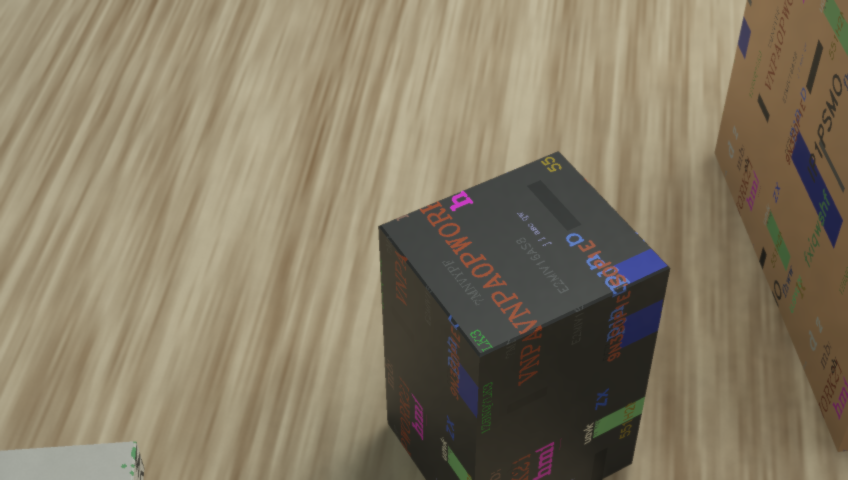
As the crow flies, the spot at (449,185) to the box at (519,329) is 22.2 centimetres.
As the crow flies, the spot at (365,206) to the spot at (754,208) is 18.1 centimetres.
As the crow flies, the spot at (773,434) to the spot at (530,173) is 16.1 centimetres.
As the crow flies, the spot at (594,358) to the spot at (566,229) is 4.6 centimetres.
